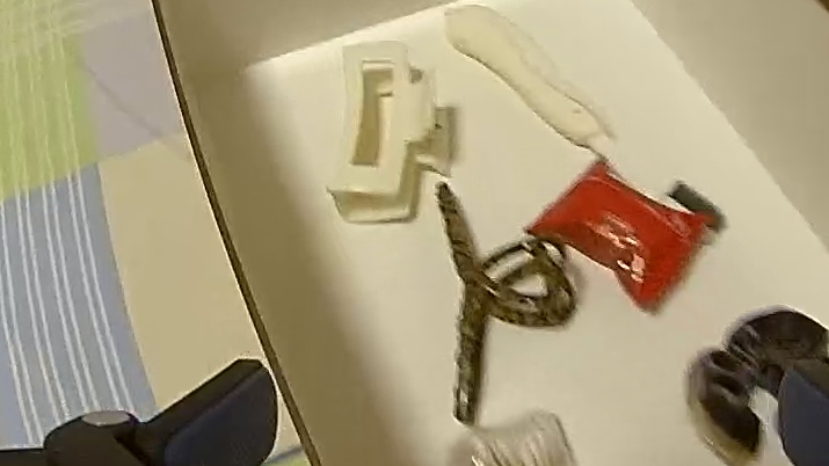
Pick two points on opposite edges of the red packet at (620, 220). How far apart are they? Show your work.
Physical size ≈ 6.3 cm
Edges: (570, 186), (689, 268)
Apparent size = √((689 - 570)² + (268 - 186)²) = 145 px
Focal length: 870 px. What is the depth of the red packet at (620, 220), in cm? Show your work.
Depth = focal length · physical size / apparent size = 870 · 6.3 / 145 = 37.8 cm
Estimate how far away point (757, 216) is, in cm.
40.1
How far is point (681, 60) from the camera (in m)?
0.454
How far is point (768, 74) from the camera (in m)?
0.389
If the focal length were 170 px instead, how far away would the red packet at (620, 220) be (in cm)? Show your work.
Depth = focal length · physical size / apparent size = 170 · 6.3 / 145 = 7.4 cm
